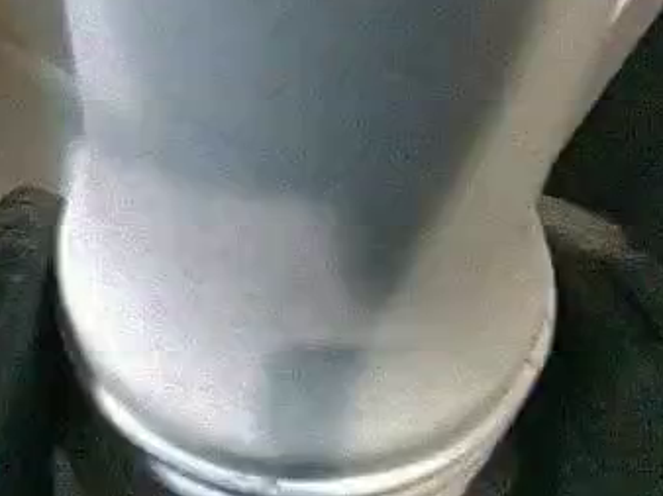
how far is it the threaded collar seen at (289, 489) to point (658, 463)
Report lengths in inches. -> 1.2 inches
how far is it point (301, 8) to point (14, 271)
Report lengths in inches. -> 1.7 inches
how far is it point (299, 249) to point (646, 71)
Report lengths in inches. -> 7.6 inches
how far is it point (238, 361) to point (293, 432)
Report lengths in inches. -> 0.3 inches
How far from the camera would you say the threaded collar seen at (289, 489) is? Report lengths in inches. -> 2.8 inches
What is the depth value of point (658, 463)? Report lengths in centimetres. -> 7.1 centimetres
